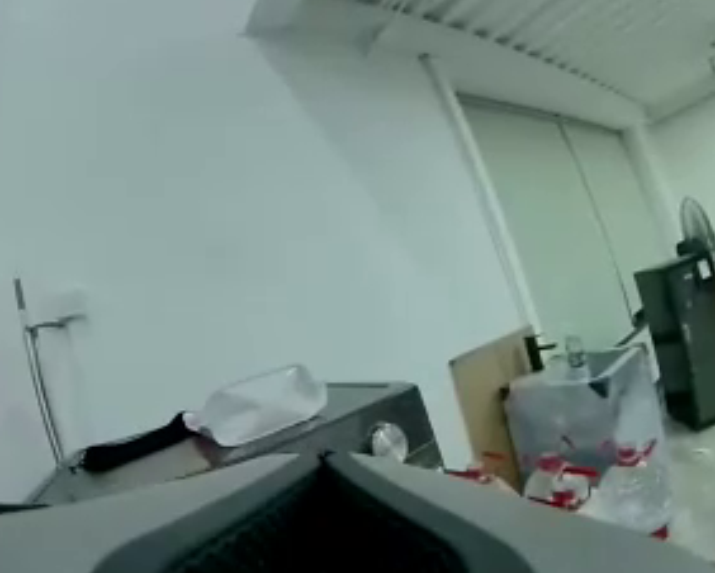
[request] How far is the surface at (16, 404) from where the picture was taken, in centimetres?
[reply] ~82.2 cm
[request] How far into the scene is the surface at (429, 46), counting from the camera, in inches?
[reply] ~83.8 in
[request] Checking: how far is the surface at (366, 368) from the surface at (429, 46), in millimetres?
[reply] ~1967 mm
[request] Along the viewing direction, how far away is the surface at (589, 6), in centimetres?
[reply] ~219.1 cm
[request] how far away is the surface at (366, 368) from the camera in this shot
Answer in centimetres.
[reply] ~143.3 cm
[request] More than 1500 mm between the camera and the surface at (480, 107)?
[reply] Yep
